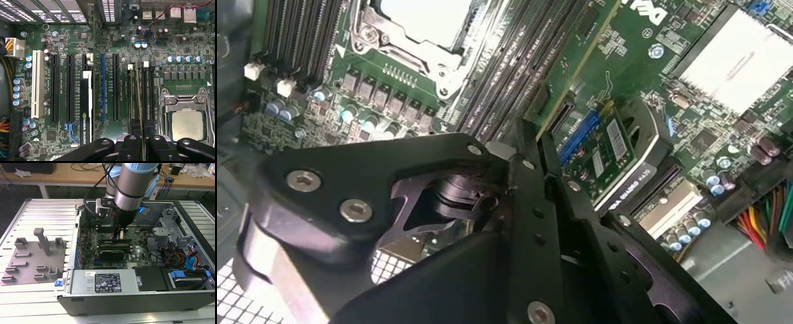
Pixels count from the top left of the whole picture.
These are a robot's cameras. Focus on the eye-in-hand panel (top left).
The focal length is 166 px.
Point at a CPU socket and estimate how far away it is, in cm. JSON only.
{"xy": [186, 121], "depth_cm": 22.5}
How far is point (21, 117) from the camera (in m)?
0.211
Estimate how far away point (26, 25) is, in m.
0.226
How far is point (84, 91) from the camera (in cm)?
15.8
